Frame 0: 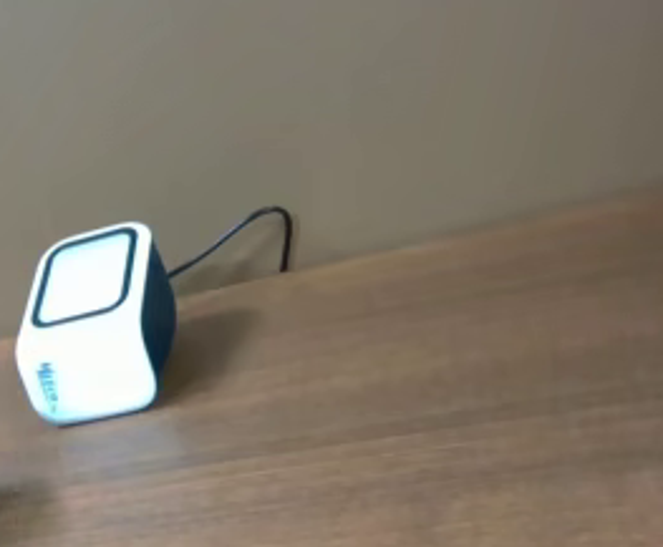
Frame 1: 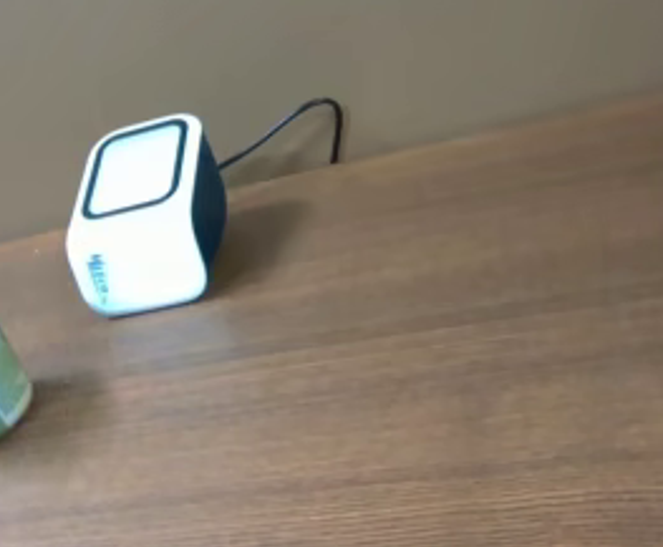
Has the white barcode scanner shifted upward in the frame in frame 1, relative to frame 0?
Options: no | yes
yes
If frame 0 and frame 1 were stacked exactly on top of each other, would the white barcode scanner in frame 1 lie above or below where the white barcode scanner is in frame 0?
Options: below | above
above
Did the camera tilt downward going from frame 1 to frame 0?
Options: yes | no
no
